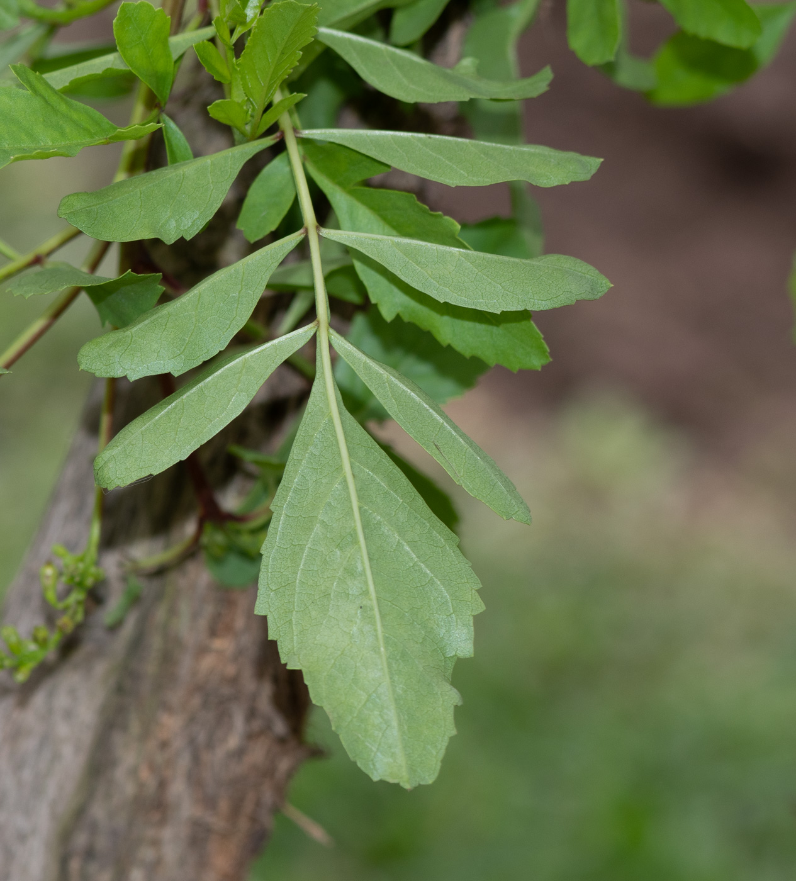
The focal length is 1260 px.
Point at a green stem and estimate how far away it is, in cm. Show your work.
Location: (326, 375)
Edge pixels: (279, 90), (396, 724)
Apparent span = sqrt((396 - 279)^2 + (724 - 90)^2) = 645 px
Actual span ≈ 8.0 cm
Depth = focal length * actual span / apparent span = 1260 * 8.0 / 645 = 15.6 cm
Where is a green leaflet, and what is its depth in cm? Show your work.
Location: (367, 598)
Edge pixels: (318, 372), (413, 785)
Apparent span = sqrt((413 - 318)^2 + (785 - 372)^2) = 424 px
Actual span ≈ 5.0 cm
Depth = focal length * actual span / apparent span = 1260 * 5.0 / 424 = 14.9 cm
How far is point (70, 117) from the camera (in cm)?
14.6
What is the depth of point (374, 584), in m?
0.147
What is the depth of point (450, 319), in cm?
16.6
